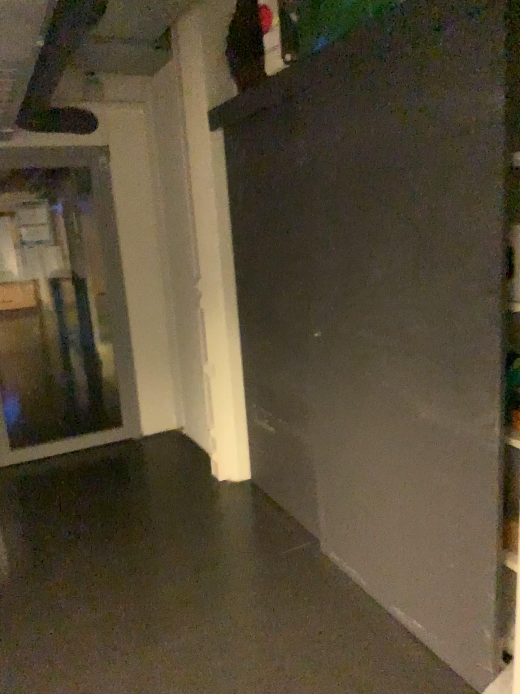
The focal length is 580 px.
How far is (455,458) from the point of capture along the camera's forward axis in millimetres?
1791

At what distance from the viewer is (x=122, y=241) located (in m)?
4.11

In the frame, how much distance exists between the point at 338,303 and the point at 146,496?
1786mm

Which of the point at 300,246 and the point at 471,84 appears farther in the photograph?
the point at 300,246

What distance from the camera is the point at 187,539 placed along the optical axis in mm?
2867

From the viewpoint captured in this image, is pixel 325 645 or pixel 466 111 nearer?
pixel 466 111

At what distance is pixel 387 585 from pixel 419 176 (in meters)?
1.53

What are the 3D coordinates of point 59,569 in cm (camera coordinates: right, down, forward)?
(-92, 106, 269)

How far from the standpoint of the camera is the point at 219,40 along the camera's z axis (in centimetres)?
298

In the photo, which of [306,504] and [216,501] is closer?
[306,504]

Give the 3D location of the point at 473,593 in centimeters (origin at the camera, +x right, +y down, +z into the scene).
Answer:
(66, 78, 179)

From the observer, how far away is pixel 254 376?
321 centimetres

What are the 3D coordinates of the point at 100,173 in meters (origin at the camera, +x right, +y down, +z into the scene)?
(-1.09, -1.14, 4.00)

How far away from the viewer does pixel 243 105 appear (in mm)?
2723

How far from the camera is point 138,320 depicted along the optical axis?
421 centimetres

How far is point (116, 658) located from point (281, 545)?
927mm

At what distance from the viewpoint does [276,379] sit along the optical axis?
299cm

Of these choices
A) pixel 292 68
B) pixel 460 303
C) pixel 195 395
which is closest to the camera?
pixel 460 303

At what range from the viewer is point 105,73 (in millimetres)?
3617

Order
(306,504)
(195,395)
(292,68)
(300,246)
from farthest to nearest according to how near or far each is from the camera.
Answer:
1. (195,395)
2. (306,504)
3. (300,246)
4. (292,68)

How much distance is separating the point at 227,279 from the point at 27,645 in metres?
1.94

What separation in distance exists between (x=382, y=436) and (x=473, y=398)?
0.53 meters

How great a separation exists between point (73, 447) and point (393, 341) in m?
2.93
